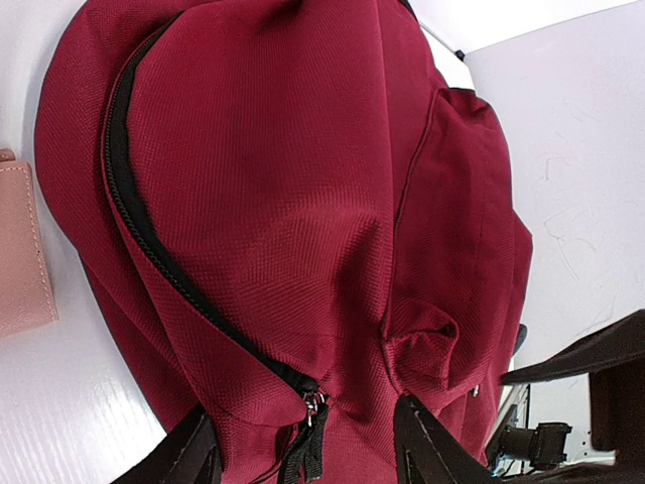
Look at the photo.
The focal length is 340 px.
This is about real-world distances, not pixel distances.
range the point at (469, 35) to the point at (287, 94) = 0.681 m
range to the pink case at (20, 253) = 0.105 m
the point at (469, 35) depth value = 0.593 m
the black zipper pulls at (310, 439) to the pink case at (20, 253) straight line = 0.134 m
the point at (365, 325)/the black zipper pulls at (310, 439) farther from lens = the point at (365, 325)
